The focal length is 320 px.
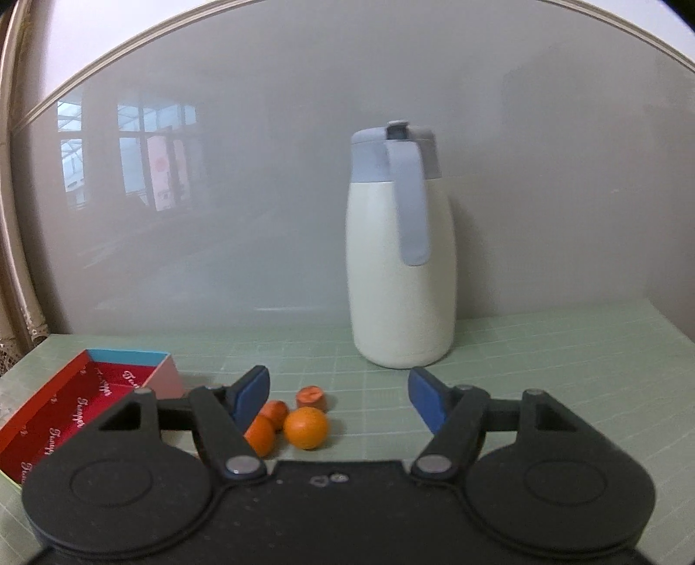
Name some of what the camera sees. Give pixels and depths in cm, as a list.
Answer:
- fruits (305,428): 25.3 cm
- box (167,380): 31.7 cm

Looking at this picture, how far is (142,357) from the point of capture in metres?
0.339

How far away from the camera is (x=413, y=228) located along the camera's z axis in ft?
0.844

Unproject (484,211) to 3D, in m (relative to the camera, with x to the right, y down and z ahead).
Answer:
(0.201, -0.118, 0.411)

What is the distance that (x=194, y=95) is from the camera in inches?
15.19

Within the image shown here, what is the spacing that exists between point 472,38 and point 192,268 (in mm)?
555

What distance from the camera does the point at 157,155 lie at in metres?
0.425

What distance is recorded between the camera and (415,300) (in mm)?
328

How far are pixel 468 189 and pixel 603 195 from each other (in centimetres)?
25.0

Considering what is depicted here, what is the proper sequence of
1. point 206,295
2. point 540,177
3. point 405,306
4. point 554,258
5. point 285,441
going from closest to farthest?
point 285,441
point 405,306
point 540,177
point 554,258
point 206,295

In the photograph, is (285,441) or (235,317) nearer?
(285,441)

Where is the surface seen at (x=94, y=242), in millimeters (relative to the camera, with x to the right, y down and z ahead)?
(-475, -105, 492)

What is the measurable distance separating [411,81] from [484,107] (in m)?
0.106

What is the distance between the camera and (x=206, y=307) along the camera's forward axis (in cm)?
50.9

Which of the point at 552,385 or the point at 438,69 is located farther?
the point at 438,69

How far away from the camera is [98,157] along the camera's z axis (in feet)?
1.410

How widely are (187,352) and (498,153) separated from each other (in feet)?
1.744

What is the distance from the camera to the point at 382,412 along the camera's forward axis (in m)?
0.303
